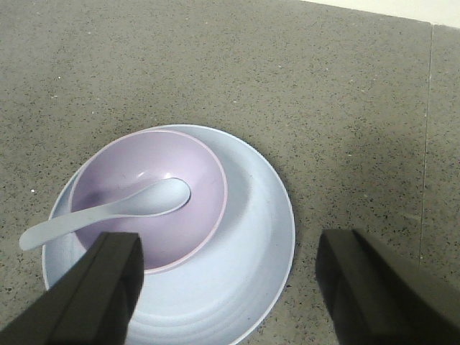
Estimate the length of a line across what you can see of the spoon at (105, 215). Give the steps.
Real size ≈ 15.1 cm
Endpoints: (20, 244), (189, 188)
Apparent size = √((189 − 20)² + (244 − 188)²) = 178 px
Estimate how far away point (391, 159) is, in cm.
38.8
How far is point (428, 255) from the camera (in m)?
0.334
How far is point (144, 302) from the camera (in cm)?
30.9
